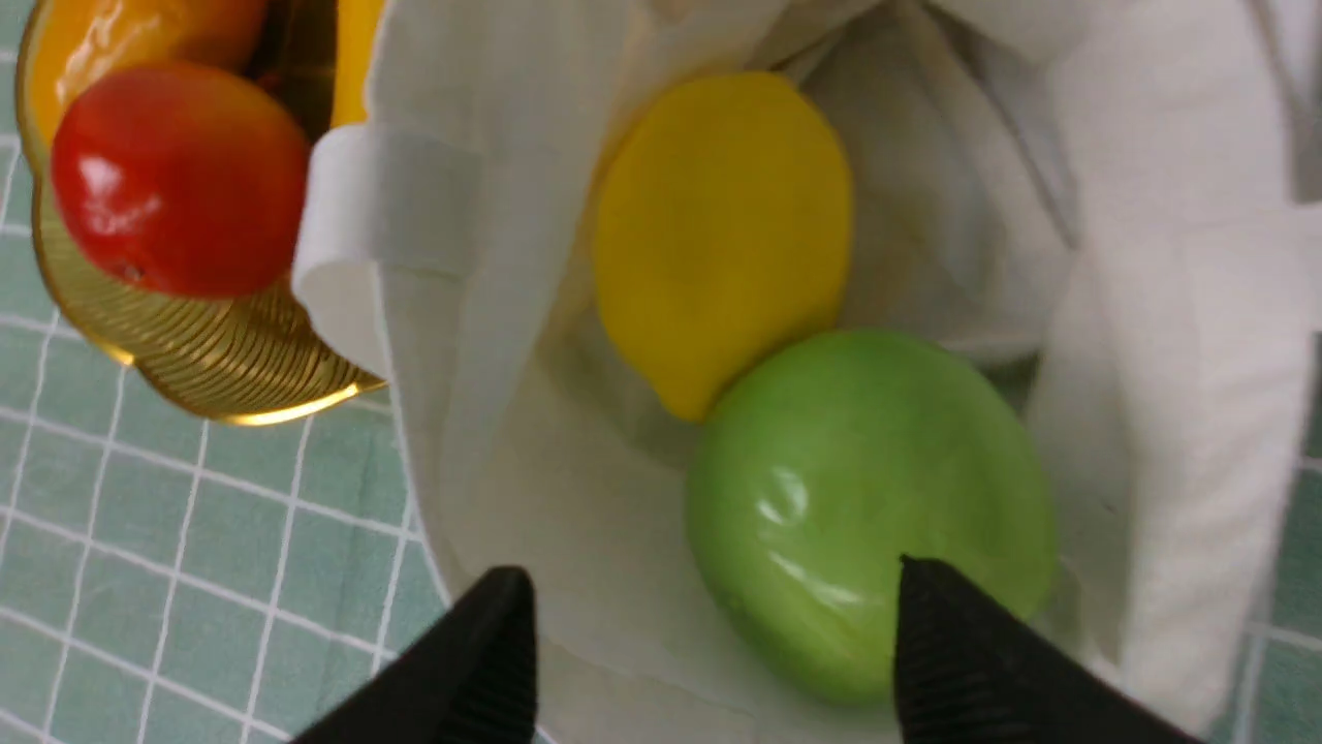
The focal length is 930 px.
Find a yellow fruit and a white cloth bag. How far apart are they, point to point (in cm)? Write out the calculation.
Yellow fruit: pixel (727, 189), depth: about 21.2 cm
White cloth bag: pixel (1090, 239), depth: about 23.7 cm
Difference across the image: about 9.3 cm
Depth difference = 23.7 - 21.2 = 2.5 cm
Distance = sqrt(difference across the image^2 + depth difference^2) = sqrt(9.3^2 + 2.5^2) = 9.6 cm
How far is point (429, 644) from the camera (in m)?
0.095
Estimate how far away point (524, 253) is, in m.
0.171
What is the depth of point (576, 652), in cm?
17.8
